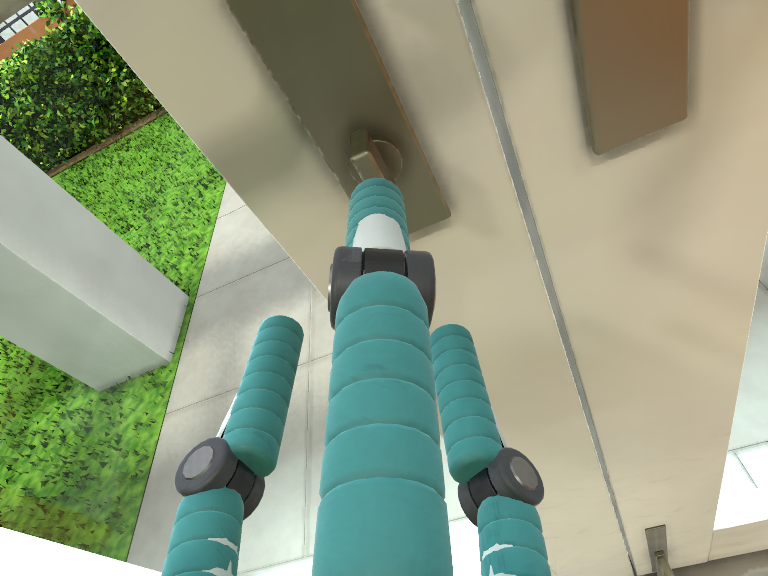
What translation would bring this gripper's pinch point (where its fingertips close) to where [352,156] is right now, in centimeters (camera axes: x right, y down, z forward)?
(-0.7, -5.6, 3.7)

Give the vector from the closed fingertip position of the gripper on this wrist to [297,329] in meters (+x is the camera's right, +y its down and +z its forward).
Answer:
(-0.022, 0.004, 0.011)

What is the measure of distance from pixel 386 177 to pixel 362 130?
20mm

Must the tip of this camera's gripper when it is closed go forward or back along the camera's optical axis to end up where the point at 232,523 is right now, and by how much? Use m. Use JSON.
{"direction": "back", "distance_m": 0.034}

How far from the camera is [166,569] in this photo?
0.09m

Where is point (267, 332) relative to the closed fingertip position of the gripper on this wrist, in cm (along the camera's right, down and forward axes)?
(-3.0, 0.4, 0.6)

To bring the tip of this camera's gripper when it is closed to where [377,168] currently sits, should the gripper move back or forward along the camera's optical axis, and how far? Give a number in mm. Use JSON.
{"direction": "forward", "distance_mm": 40}

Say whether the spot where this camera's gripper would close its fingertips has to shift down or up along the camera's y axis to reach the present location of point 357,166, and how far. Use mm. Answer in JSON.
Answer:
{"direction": "up", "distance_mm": 52}

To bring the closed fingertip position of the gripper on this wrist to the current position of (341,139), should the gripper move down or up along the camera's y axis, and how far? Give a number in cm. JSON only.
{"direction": "up", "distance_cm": 6.8}

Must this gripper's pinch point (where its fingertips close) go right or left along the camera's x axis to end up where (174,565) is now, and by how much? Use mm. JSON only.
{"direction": "left", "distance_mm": 35}

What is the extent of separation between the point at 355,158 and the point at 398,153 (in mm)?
27

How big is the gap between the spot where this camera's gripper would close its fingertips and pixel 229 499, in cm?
5.5

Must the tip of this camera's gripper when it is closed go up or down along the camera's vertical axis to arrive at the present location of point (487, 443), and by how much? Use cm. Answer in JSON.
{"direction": "down", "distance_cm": 2.8}

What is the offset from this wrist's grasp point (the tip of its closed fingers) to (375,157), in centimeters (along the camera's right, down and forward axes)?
(0.1, -5.6, 4.1)

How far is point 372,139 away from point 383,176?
0.057 feet

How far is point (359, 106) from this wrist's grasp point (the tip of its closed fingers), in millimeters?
91

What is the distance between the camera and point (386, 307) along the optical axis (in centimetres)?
6.4

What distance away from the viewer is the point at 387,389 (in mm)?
54

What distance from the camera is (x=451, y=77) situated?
179mm

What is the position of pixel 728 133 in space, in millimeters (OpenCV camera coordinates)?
(152, -68, 208)
